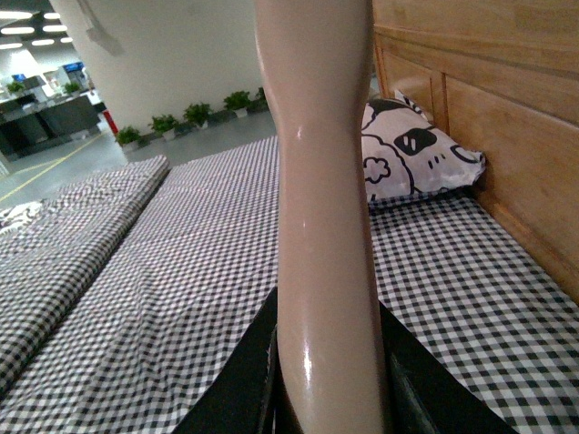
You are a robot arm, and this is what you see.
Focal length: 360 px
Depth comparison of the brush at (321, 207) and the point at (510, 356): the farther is the point at (510, 356).
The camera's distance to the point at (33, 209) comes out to 62.8 inches.
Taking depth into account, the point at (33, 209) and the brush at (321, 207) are 74.5 inches apart.
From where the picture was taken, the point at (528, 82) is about 20.9 inches away.
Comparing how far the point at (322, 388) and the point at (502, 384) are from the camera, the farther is the point at (502, 384).
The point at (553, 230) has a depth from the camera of 21.8 inches.
